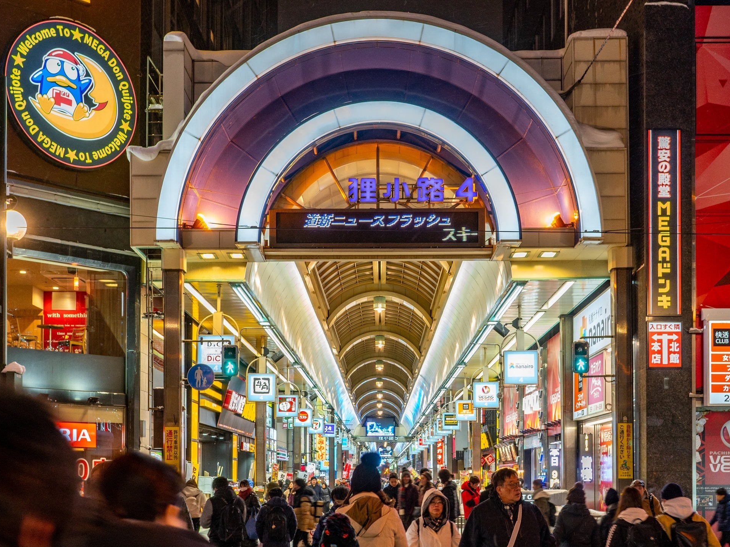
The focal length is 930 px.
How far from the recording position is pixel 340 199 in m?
25.0

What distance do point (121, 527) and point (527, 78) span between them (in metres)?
15.6

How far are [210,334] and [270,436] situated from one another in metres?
16.6

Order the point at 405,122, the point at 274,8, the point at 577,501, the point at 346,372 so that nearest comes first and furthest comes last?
the point at 577,501 < the point at 405,122 < the point at 274,8 < the point at 346,372

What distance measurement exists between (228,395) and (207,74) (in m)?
12.1

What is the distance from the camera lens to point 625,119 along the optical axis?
17418mm

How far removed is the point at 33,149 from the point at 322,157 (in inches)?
231

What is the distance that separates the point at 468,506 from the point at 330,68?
28.6 ft

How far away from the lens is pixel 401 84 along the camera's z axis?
18.6 m

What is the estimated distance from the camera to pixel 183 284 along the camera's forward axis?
18.6 metres

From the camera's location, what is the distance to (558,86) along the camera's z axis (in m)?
18.8

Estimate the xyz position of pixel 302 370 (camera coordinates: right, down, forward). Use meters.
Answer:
(-2.26, 3.52, 33.79)

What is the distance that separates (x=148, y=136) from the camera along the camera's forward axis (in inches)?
835

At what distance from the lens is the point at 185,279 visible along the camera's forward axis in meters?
18.6

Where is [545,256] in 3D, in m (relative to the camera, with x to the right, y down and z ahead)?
(3.43, -0.33, 17.65)

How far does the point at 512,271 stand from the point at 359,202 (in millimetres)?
3313

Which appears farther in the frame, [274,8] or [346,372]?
[346,372]

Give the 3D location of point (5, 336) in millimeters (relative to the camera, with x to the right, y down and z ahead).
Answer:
(-5118, 903, 13404)

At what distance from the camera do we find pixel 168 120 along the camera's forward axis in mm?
18489

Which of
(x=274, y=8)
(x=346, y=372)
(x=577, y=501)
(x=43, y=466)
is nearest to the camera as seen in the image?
(x=43, y=466)

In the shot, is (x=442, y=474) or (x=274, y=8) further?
(x=274, y=8)

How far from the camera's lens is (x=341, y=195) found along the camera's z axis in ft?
81.1
